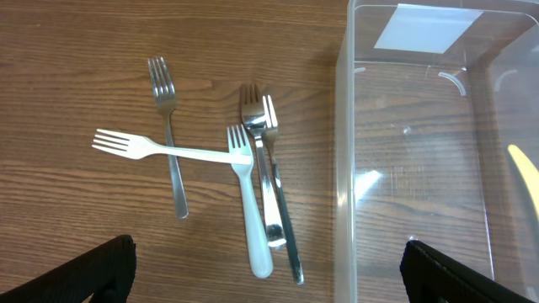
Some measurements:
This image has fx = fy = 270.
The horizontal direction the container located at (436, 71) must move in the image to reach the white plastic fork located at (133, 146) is left.
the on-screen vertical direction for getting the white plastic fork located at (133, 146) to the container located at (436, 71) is up
